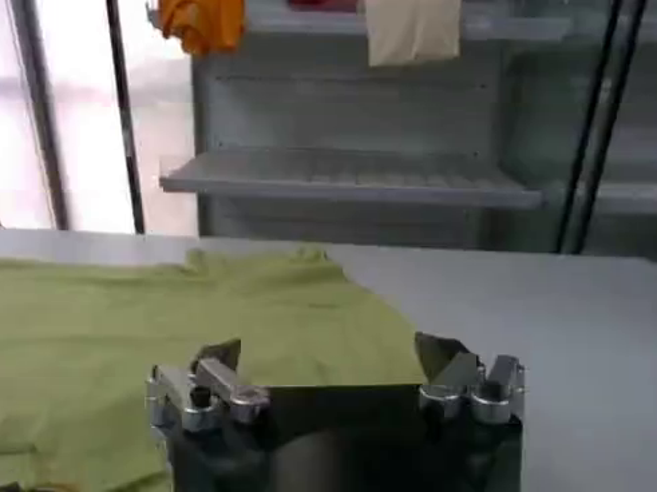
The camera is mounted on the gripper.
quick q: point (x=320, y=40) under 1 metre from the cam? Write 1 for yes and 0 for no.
0
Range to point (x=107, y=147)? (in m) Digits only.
1.67
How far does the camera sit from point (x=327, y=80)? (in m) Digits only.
1.31
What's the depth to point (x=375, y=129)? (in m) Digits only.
1.36
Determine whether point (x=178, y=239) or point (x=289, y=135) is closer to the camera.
point (x=178, y=239)
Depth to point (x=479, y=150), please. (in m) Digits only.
1.36
